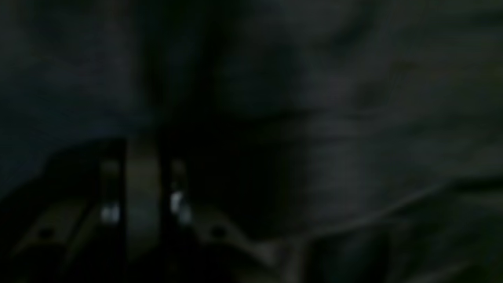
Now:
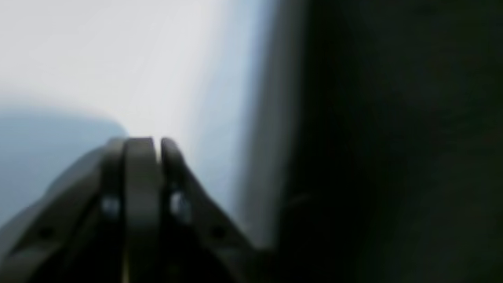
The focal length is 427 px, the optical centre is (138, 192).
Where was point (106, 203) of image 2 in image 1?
on the gripper
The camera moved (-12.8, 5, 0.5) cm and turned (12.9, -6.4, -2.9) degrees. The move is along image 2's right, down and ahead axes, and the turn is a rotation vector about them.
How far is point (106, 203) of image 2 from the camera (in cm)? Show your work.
In image 1: it moves with the camera, so can't triangulate
Depth ~ 9.3 cm
